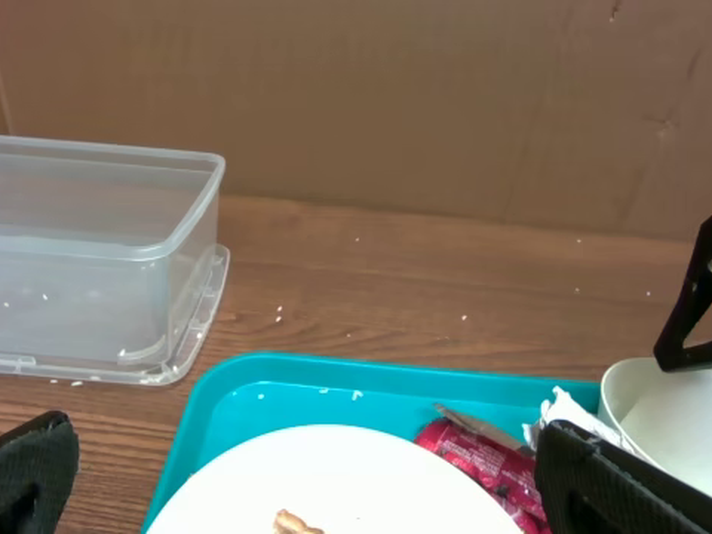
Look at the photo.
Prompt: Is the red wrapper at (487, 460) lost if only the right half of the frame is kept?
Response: no

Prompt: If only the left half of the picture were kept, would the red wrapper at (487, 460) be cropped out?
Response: yes

